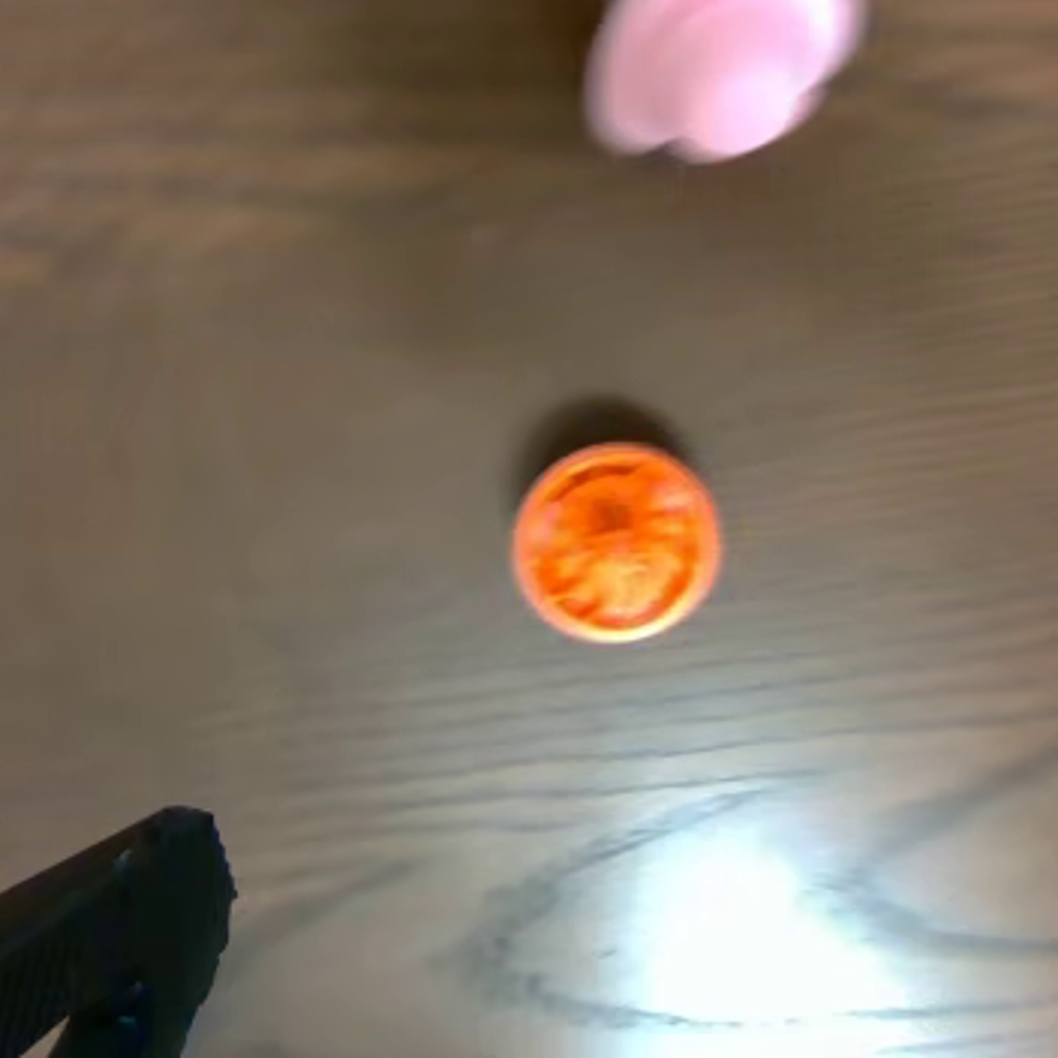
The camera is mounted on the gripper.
With a gradient filter shading the lower part of the frame, which of the pink toy or the orange disc receives heavier shading?

the orange disc

Picture a shutter sliding up over the image from the bottom. Which gets covered first: the pink toy or the orange disc?

the orange disc

